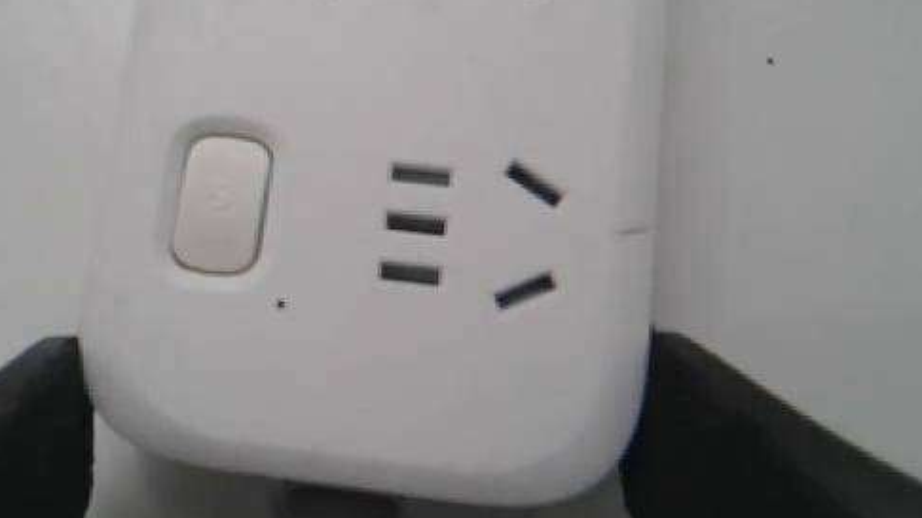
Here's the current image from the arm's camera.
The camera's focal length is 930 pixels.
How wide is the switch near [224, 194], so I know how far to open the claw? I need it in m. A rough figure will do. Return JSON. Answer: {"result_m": 0.01}
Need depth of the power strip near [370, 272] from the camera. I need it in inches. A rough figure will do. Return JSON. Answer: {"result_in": 4}
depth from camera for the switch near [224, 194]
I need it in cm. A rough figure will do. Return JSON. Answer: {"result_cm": 11}
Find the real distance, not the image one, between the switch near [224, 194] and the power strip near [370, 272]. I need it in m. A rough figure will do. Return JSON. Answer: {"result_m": 0.02}
